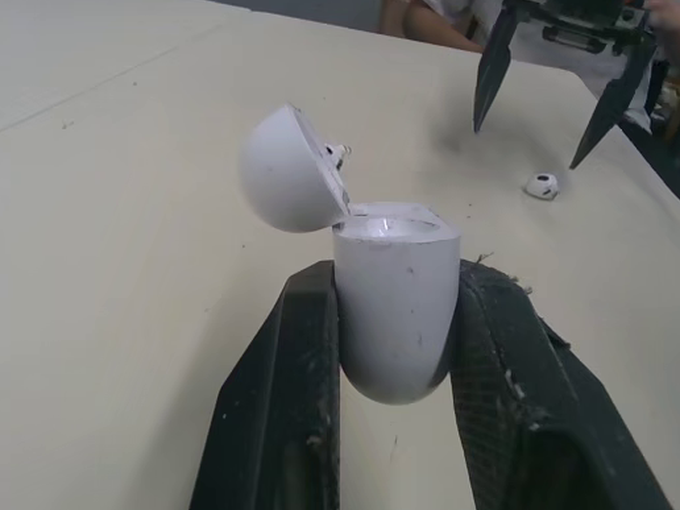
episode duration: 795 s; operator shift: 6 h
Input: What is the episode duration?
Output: 795 s
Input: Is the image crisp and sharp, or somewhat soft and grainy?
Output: Somewhat soft and grainy
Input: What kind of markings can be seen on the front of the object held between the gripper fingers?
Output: Small dark specks
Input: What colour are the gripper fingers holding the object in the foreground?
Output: Black
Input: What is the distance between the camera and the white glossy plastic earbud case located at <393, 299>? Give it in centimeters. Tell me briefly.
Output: Estimated at 7.5 centimeters.
